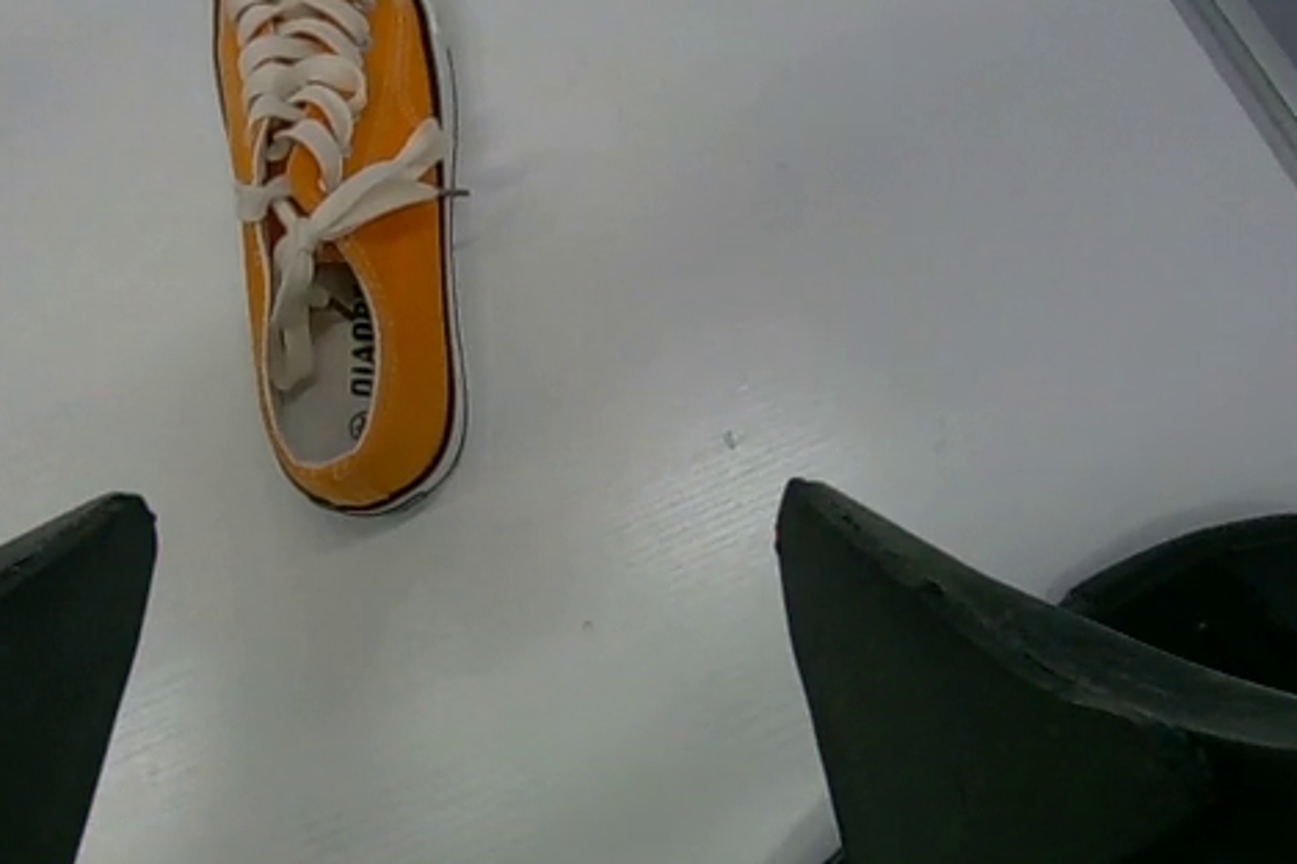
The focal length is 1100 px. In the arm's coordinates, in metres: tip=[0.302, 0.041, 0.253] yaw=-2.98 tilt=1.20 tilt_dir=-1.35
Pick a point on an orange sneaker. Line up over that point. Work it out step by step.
Orange sneaker: at (335, 230)
Where the gripper would land: (589, 644)
Offset right in the picture ≈ -0.069 m
Offset up in the picture ≈ 0.123 m
Picture right, in the arm's axes = (cos(yaw), sin(yaw)) = (cos(-2.98), sin(-2.98)) = (-0.987, -0.161)
Picture up, in the arm's axes = (-sin(yaw), cos(yaw)) = (0.161, -0.987)
Move = offset right × picture right + offset up × picture up = -0.069 × (-0.987, -0.161) + 0.123 × (0.161, -0.987) = (0.088, -0.110) m
Target = tip + move = (0.302, 0.041) + (0.088, -0.110) = (0.390, -0.069) m
Length of the move = √(0.088² + (-0.110)²) = 0.141 m
Already lined up (within 0.02 m)? 0.141 ≥ 0.02, so no
